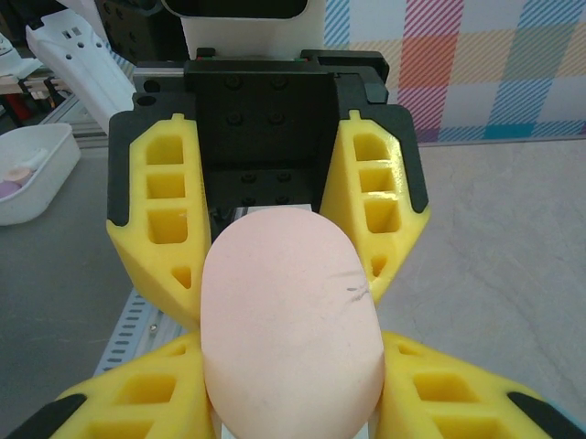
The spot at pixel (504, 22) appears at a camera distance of 558 mm.
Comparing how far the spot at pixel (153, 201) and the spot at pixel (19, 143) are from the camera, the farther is the spot at pixel (19, 143).
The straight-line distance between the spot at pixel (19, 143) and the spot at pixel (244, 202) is 798 mm.
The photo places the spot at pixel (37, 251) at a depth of 567 mm.
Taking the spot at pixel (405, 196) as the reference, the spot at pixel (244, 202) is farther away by 54 mm.
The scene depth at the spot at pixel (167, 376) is 69 mm.
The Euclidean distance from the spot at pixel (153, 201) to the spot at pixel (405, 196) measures 74 mm.
